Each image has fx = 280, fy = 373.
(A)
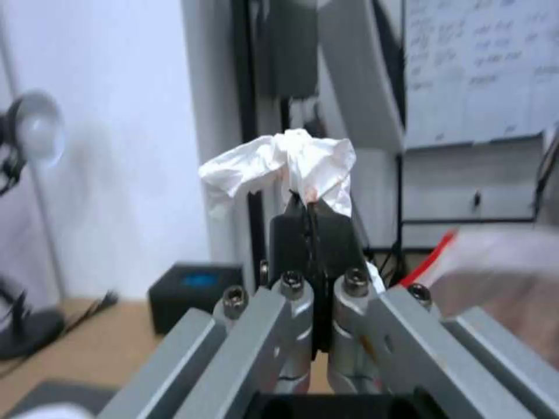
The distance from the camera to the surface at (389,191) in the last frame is 2.7 meters.
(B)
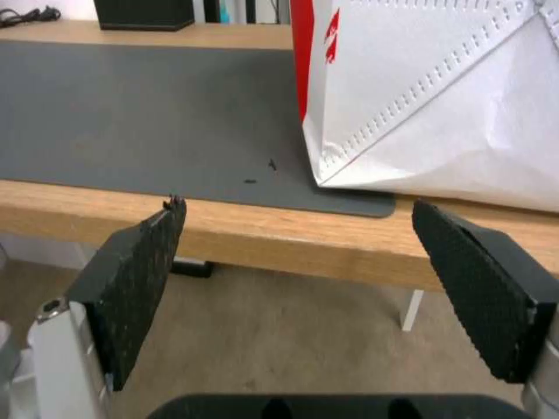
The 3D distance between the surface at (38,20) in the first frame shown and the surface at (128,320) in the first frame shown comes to 0.6 meters.
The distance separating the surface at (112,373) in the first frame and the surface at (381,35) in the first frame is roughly 1.5 meters.
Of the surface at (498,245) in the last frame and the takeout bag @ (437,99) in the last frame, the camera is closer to the surface at (498,245) in the last frame.
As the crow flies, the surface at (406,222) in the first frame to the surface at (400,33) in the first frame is 1.3 meters.
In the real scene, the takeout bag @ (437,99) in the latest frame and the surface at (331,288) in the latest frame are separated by 1.0 meters, point to point.
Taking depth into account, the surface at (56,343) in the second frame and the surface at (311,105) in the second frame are 0.2 meters apart.
